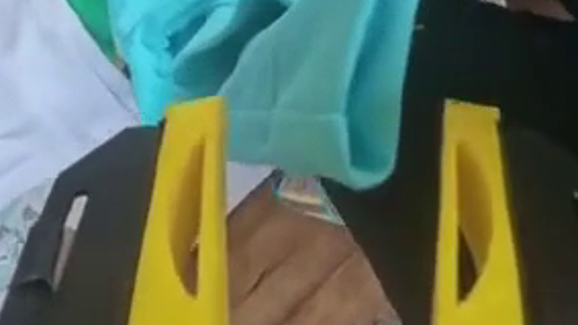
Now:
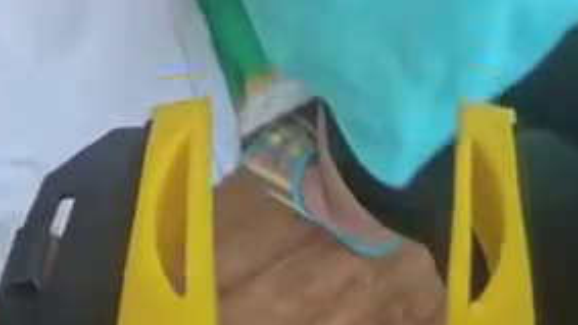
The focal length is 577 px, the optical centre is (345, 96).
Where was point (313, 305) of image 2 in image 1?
[372, 301]
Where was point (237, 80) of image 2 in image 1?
[108, 44]
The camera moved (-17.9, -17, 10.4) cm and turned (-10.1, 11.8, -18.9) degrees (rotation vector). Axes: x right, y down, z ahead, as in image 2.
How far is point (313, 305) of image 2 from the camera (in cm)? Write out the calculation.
In image 1: (372, 301)
Lens distortion: too large to triangulate
Estimated depth ≈ 81.9 cm
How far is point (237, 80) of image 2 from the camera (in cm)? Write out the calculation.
In image 1: (108, 44)
Lens distortion: too large to triangulate
Estimated depth ≈ 25.2 cm
